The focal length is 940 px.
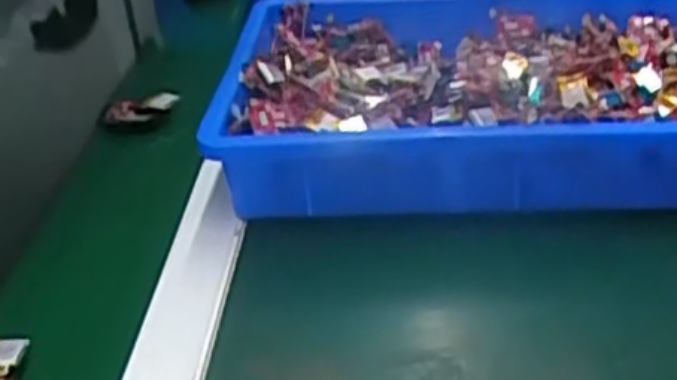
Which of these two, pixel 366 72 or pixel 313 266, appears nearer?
pixel 313 266

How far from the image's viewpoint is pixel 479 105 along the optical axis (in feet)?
1.966

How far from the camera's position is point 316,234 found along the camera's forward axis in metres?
0.572

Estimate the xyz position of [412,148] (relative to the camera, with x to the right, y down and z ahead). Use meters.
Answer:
(0.042, -0.024, 0.533)

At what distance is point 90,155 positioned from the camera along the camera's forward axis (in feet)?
2.449

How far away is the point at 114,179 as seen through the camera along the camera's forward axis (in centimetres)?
76.7

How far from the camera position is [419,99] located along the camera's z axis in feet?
1.963

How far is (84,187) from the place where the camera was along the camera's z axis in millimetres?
773

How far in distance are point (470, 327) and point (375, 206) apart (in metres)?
0.107

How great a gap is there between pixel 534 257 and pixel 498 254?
0.069ft

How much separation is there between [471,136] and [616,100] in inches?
4.50

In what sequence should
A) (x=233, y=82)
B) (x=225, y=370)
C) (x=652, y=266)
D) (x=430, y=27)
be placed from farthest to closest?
(x=430, y=27) → (x=233, y=82) → (x=652, y=266) → (x=225, y=370)

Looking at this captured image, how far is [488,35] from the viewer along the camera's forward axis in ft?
2.372

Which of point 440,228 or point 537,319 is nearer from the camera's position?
point 537,319

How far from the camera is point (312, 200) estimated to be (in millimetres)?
567

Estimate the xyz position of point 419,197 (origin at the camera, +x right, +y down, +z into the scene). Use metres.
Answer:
(0.048, 0.004, 0.554)

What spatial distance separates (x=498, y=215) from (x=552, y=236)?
35 millimetres

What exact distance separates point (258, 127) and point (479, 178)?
137 mm

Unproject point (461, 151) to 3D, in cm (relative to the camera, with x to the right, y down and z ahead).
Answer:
(7.0, -2.2, 53.4)

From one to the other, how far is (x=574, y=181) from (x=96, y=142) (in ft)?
1.240

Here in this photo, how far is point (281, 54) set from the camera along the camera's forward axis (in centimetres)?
63.6

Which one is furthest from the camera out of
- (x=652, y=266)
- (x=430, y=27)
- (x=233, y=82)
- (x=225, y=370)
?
(x=430, y=27)

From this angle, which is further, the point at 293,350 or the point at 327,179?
the point at 327,179
